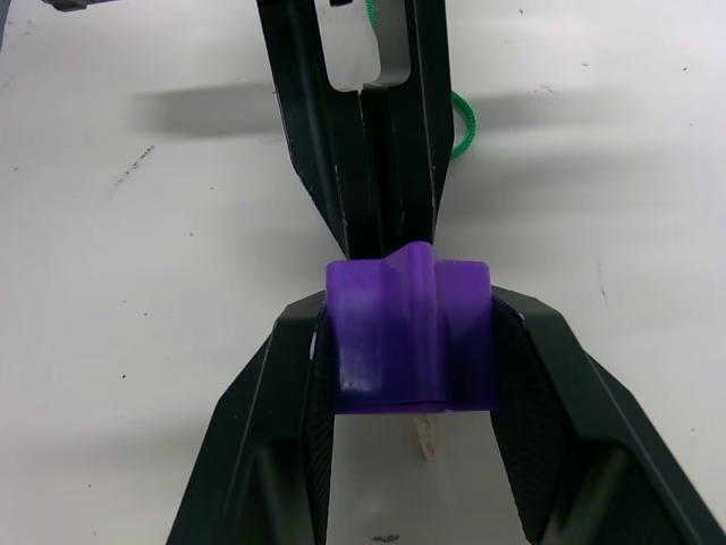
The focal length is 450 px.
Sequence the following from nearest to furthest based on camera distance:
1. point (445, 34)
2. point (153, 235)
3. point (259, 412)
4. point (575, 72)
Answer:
point (259, 412)
point (445, 34)
point (153, 235)
point (575, 72)

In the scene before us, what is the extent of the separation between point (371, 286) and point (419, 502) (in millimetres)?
51

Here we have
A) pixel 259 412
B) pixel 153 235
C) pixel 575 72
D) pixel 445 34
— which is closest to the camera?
pixel 259 412

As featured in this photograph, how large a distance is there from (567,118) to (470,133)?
3.3cm

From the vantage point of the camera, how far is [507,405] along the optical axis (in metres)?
0.076

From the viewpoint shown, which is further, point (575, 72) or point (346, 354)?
point (575, 72)

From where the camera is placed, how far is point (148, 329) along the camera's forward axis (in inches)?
4.26

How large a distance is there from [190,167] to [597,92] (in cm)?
12.8

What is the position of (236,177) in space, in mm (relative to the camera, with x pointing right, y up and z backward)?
(-35, 25, -124)

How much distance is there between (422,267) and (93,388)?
8.2 cm

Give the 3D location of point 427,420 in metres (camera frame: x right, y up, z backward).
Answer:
(0.015, -0.035, -0.102)

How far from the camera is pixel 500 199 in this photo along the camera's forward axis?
0.126 m

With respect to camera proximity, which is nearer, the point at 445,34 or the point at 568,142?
the point at 445,34

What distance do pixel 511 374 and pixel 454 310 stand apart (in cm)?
1.5

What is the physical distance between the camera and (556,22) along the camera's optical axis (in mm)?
151

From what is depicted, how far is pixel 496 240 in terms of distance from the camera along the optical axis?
0.396ft

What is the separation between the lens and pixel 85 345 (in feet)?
0.348

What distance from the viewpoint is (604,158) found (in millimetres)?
133

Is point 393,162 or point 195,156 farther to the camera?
point 195,156

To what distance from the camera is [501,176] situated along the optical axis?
12.8cm

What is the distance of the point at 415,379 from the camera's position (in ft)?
0.243

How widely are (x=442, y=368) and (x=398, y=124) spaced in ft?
0.157

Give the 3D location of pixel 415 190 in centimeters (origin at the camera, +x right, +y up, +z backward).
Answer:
(1.1, 1.6, -9.4)
